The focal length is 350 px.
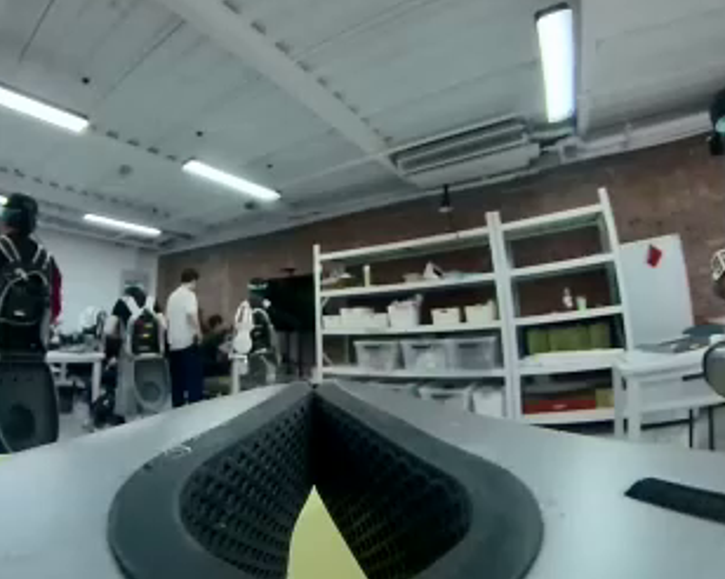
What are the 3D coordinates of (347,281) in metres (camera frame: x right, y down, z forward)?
(-0.175, -0.092, 4.216)

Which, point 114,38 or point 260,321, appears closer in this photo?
point 114,38

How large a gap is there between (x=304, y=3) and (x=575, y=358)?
3.318 meters

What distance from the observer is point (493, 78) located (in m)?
2.546

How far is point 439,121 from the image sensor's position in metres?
3.184

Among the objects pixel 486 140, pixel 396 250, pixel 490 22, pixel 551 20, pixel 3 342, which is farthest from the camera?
pixel 396 250

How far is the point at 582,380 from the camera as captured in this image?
3.416 m

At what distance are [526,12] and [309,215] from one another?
3763mm

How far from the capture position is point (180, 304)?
3542 mm

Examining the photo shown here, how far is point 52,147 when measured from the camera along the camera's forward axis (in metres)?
2.721

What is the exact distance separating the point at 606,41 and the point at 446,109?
145.0 centimetres

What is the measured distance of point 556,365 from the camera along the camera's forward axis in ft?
9.508

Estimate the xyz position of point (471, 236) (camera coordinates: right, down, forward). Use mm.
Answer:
(1059, -484, 3404)

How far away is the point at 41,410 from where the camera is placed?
1205 mm

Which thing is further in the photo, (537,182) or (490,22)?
(537,182)

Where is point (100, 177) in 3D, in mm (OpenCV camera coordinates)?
(-3292, -1292, 3588)

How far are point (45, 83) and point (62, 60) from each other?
1.272ft

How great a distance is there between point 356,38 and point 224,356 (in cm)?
396.2

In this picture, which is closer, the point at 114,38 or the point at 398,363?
the point at 114,38

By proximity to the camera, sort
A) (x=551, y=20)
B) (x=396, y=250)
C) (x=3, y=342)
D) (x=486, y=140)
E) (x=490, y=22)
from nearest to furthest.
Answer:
1. (x=3, y=342)
2. (x=551, y=20)
3. (x=490, y=22)
4. (x=486, y=140)
5. (x=396, y=250)

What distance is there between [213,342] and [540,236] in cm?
402.8

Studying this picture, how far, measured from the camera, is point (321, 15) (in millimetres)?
1756

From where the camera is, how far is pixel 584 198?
3.375 meters
